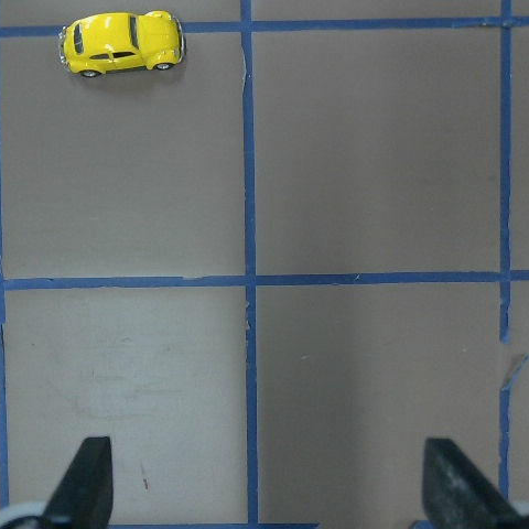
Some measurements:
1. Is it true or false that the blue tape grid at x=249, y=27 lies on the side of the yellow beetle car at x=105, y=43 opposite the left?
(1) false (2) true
(2) true
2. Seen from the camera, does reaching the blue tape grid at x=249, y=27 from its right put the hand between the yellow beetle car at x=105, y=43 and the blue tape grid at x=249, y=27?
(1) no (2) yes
(1) no
